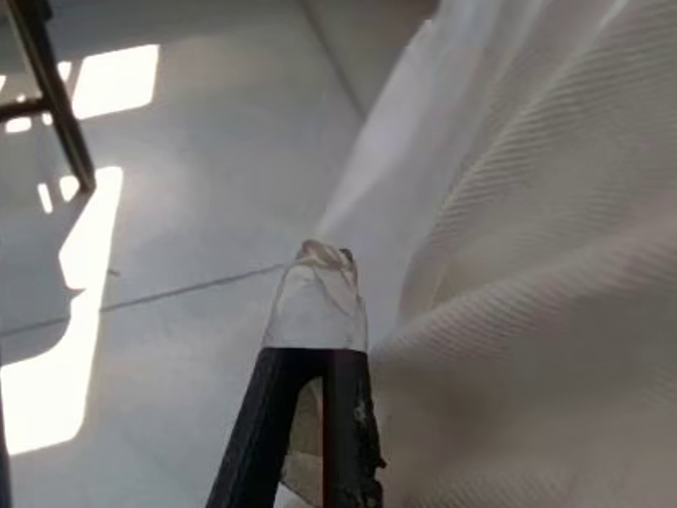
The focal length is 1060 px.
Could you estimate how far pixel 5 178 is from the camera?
1298 mm

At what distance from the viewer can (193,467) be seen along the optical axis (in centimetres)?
101.0

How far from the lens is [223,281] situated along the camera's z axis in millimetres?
1187

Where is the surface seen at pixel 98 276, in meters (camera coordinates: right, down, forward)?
(-0.269, 0.025, 1.187)

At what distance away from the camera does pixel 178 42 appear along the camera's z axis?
152.5cm

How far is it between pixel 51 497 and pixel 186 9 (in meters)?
0.84

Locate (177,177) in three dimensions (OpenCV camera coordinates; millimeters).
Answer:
(-198, -92, 1312)

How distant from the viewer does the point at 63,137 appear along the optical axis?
1285 mm

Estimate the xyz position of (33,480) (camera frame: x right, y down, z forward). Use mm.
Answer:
(-289, 214, 994)

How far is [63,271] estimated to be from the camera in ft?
3.90

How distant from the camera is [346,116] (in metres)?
1.42

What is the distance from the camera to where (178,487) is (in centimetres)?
99.1

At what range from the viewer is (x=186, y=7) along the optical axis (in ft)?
5.22
